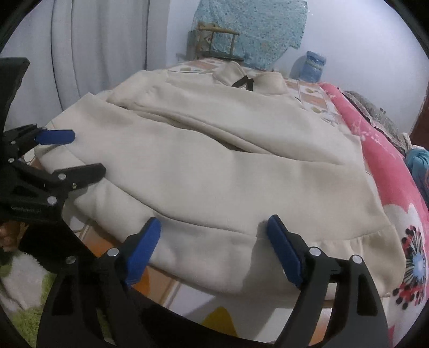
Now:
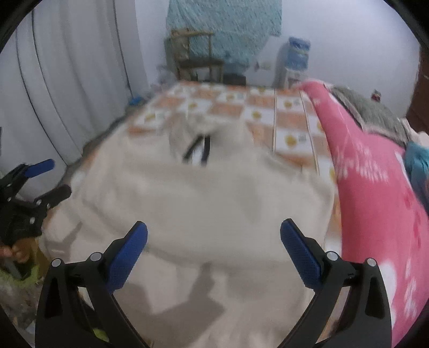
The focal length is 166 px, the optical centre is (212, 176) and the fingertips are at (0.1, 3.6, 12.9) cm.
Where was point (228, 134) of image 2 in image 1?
[270, 80]
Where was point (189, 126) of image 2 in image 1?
[235, 68]
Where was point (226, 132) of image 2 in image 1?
[270, 78]
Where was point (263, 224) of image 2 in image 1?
[314, 137]
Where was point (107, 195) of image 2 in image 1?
[145, 94]
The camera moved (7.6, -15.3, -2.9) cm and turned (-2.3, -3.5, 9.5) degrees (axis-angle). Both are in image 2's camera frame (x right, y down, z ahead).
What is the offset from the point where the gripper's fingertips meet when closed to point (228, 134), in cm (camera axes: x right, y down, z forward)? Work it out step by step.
In image 1: (270, 80)
Lens distortion: too large to triangulate
Estimated depth ≈ 30.6 cm
Right of the camera ≈ 3.0 cm
Down from the camera ≈ -8.1 cm
Offset = (right, down, depth) − fingertips = (3.0, -8.1, 30.6) − (0.1, 3.6, 12.9) = (2.9, -11.7, 17.7) cm
Between the fingers? no
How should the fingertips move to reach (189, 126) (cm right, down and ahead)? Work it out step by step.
In image 1: (235, 68)
Lens distortion: too large to triangulate
Estimated depth ≈ 31.7 cm
Right of the camera ≈ -4.6 cm
Down from the camera ≈ -10.0 cm
Offset = (right, down, depth) − fingertips = (-4.6, -10.0, 31.7) − (0.1, 3.6, 12.9) = (-4.7, -13.6, 18.8) cm
Between the fingers? no
